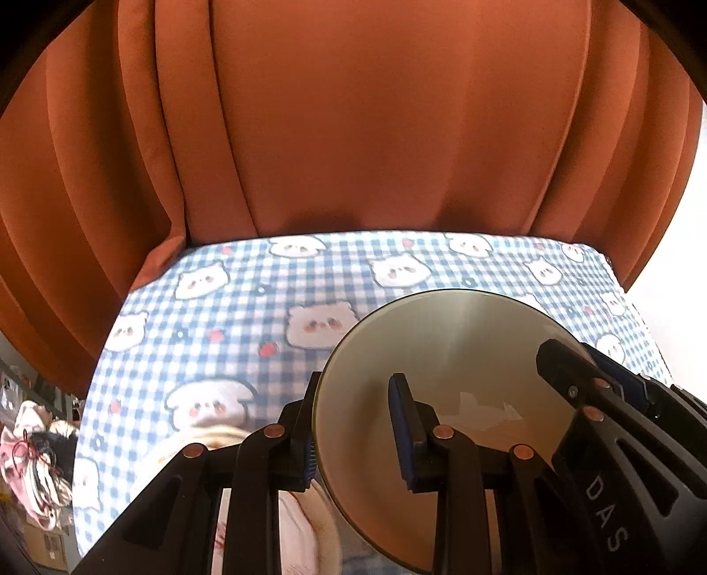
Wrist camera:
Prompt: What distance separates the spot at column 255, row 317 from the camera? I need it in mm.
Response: 368

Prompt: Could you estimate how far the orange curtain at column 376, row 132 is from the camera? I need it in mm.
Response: 360

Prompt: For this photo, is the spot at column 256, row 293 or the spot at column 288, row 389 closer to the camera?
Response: spot at column 288, row 389

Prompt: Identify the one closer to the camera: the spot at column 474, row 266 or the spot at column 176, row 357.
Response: spot at column 176, row 357

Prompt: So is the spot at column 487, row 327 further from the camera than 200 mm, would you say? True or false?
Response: False.

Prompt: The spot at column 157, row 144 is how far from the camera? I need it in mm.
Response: 262

